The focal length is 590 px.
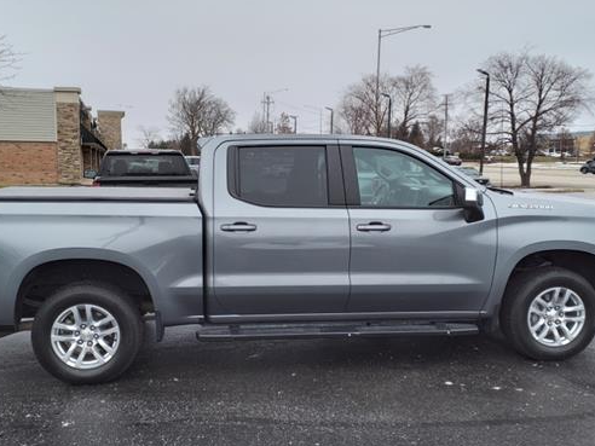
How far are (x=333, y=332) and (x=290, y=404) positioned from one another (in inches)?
26.1

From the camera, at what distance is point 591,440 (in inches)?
145

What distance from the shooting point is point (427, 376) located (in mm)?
4757

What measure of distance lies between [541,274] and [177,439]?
324cm

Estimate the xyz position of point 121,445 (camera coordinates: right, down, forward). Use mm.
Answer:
(-1079, 1365, 3530)

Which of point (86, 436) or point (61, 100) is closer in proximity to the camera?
point (86, 436)

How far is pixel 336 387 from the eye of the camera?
177 inches

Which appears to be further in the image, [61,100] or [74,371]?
[61,100]

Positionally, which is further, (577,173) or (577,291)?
(577,173)

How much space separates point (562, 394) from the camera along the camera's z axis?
4392 millimetres

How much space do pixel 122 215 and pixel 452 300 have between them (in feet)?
8.80

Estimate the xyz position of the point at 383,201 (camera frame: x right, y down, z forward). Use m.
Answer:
(0.69, -0.17, 4.79)

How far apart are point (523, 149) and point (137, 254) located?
1545 inches

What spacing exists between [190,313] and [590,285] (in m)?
3.38

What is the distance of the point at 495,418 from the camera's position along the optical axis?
3.96 metres

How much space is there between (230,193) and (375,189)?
118 centimetres

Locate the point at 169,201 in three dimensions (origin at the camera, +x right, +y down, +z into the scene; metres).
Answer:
(-0.99, -0.17, 4.53)

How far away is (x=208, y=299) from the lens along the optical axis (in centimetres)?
451

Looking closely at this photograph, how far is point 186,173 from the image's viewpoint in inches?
435

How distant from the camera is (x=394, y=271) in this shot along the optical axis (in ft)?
15.4

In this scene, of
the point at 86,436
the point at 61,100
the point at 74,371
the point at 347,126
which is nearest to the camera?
the point at 86,436

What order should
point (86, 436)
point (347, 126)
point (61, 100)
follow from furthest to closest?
point (347, 126) → point (61, 100) → point (86, 436)

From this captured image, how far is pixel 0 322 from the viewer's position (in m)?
4.31
